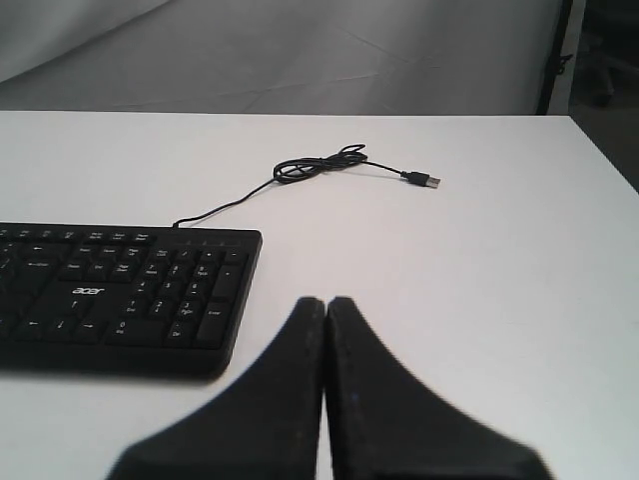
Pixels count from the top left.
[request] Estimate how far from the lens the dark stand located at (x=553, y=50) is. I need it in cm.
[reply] Approx. 101.7 centimetres.
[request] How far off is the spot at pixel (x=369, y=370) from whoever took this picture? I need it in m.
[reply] Approx. 0.081 metres.
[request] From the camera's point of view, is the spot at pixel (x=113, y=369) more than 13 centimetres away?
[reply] Yes.
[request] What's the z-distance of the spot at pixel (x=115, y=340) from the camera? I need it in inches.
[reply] Approx. 12.2 inches.
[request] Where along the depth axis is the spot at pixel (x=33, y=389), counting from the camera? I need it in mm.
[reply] Approx. 305 millimetres.
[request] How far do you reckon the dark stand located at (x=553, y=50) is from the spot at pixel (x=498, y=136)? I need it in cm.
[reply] Approx. 54.2 centimetres.
